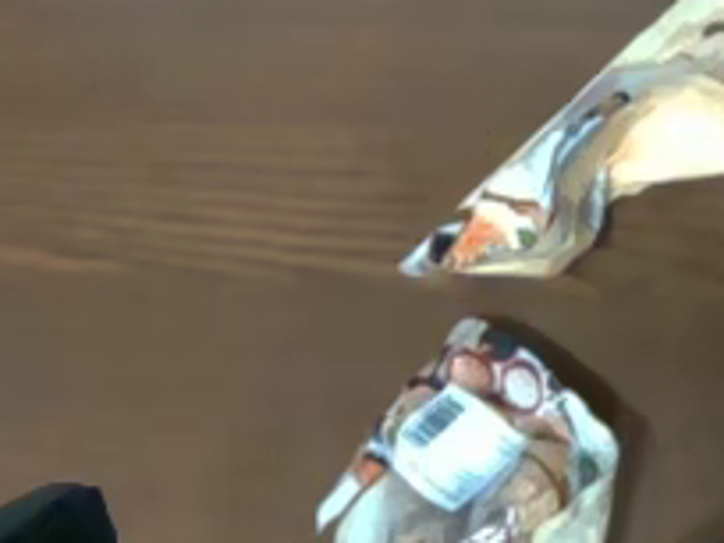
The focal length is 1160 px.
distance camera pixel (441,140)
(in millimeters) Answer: 550
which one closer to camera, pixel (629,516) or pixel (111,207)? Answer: pixel (629,516)
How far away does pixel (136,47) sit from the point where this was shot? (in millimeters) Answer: 638
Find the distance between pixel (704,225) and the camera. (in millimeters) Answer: 486
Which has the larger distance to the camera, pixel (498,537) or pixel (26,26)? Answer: pixel (26,26)
